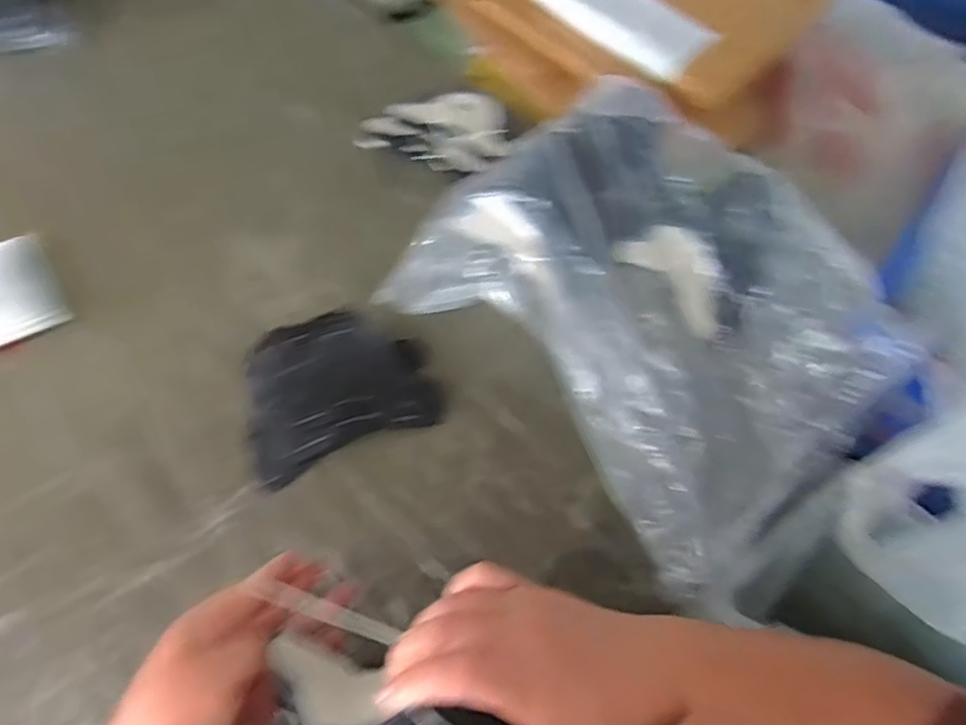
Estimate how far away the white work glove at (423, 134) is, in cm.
70.0
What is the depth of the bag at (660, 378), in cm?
53.3
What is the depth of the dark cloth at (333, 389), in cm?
53.3
